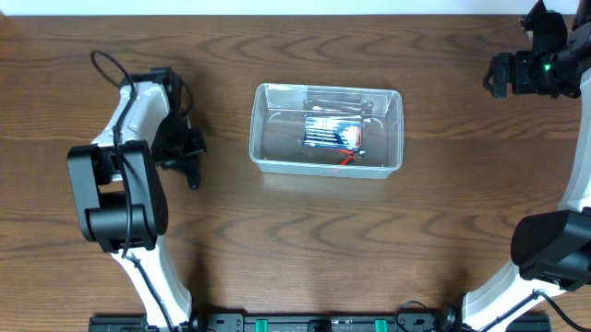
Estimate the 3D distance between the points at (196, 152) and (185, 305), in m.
0.29
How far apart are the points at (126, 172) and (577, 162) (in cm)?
52.0
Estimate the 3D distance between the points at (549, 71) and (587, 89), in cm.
12.4
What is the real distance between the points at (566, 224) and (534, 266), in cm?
8.8
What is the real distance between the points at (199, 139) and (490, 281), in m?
0.57
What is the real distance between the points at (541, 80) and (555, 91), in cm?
4.2
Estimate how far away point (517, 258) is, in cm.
51.1
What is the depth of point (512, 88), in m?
0.65
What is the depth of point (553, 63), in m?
0.59
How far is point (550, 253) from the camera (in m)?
0.46
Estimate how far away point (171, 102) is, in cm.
69.5
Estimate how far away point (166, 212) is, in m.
0.57
